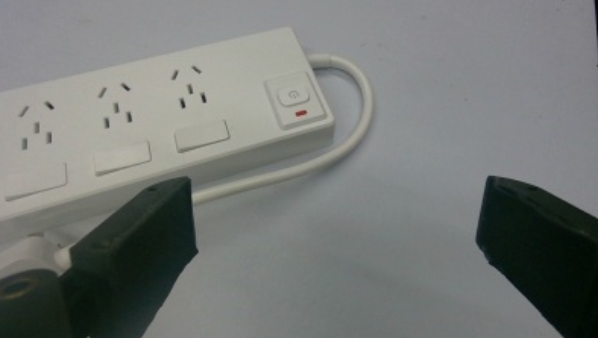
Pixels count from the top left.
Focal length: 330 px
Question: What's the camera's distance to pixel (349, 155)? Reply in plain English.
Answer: Roughly 210 mm.

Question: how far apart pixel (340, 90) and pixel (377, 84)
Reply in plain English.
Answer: My estimate is 27 mm.

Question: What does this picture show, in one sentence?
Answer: It shows a white multi-socket extension lead on a light surface, seen between the dark fingers of a gripper.

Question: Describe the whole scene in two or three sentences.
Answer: A white power strip with several sockets and switches lies on a plain, pale surface, with its white cable curving around one end. Two dark gripper fingers reach in from the lower left and the right side of the view.

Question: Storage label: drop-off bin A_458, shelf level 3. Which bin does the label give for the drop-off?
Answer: The drop-off bin is A_458.

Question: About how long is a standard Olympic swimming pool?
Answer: A standard Olympic swimming pool is 50 metres long.

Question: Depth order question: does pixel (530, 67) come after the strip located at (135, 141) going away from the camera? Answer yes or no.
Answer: yes

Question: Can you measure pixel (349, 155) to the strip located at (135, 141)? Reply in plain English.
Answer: That's roughly 126 mm.

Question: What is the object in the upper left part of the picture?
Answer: It is a white power strip.

